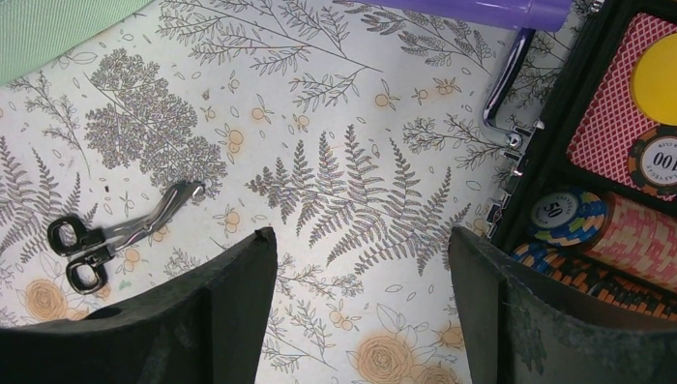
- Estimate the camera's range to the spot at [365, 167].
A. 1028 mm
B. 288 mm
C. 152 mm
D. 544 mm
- B
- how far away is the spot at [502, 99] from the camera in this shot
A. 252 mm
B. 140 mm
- A
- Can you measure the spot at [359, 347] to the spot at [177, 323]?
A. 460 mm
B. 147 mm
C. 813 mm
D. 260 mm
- D
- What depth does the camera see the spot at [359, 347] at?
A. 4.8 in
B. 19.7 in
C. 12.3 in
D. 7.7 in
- C
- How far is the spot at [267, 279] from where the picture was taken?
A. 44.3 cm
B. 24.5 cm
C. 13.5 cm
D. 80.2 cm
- C
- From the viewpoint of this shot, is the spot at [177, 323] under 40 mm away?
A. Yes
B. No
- B
